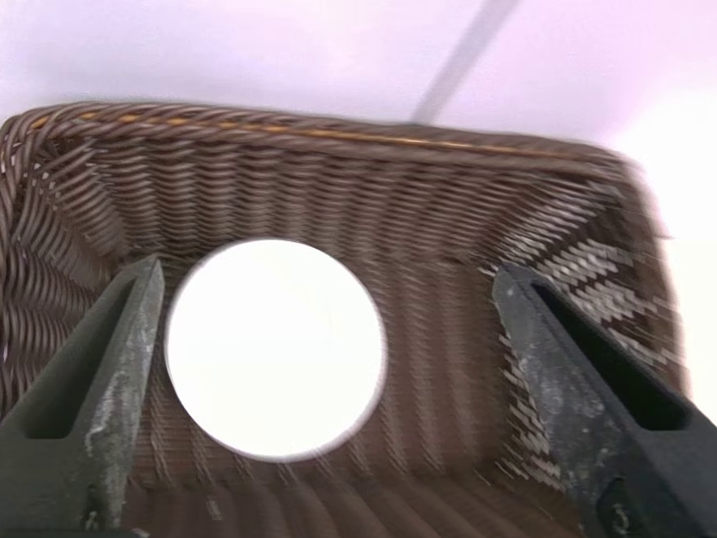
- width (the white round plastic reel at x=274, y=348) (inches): 4.3
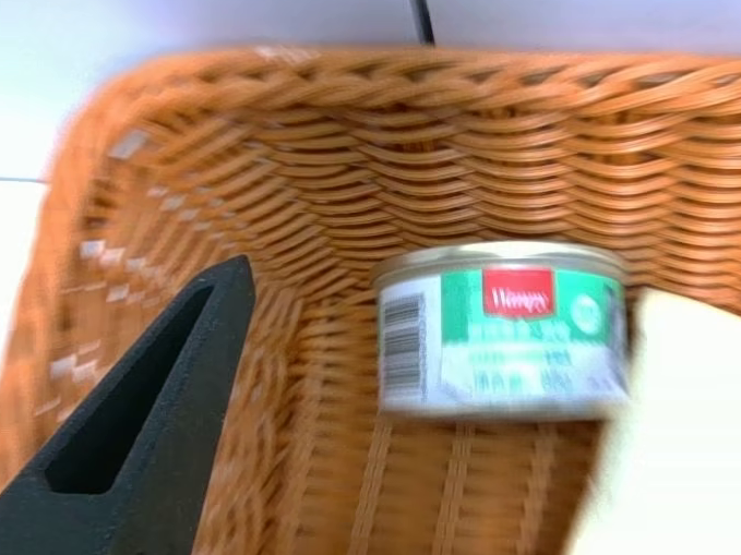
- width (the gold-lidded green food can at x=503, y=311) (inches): 1.9
